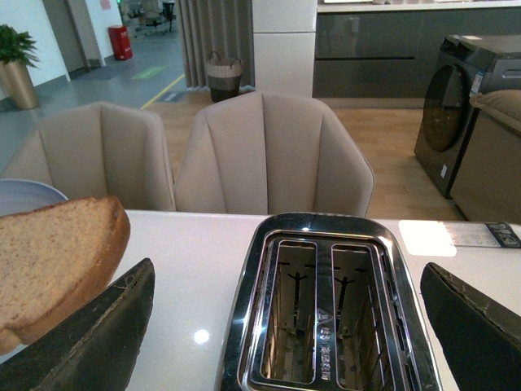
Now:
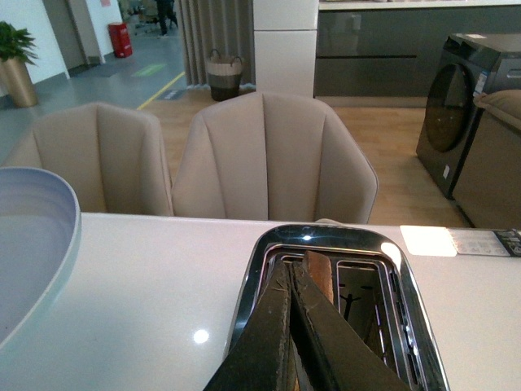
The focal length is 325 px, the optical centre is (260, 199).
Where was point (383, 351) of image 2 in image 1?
[375, 325]
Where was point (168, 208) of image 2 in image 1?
[171, 204]
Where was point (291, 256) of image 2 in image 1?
[288, 240]
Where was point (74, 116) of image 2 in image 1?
[78, 115]
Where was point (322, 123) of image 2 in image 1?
[320, 121]
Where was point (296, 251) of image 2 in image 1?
[294, 236]
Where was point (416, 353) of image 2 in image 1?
[404, 326]
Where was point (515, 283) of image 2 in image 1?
[505, 273]
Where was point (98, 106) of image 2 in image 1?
[101, 105]
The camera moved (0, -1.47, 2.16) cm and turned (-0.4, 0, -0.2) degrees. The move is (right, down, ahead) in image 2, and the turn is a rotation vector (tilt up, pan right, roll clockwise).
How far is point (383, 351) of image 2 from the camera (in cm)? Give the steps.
Same point in image 1: (375, 325)
Lens distortion: small
With the camera's turn undone = (375, 325) rotated by (0.4, 0, 0.2) degrees = (374, 323)
Disparity in y = 323 - 351 = -28 px
Pixels from centre = 323 - 199 = 124 px
Depth = (focal length * move down - pixels from centre * move ahead) / disparity = (325 * (-1.47) - 124 * 2.16) / (-28) = (-477.75 - 267.84) / (-28) = -745.59 / (-28) = 26.6 cm
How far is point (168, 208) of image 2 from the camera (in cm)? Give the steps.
Same point in image 1: (171, 204)
Lens distortion: small
With the camera's turn undone = (171, 204) rotated by (0.4, 0, 0.2) degrees = (171, 201)
Disparity in y = 201 - 208 = -7 px, too small to triangulate
Estimated depth ≈ 73.6 cm
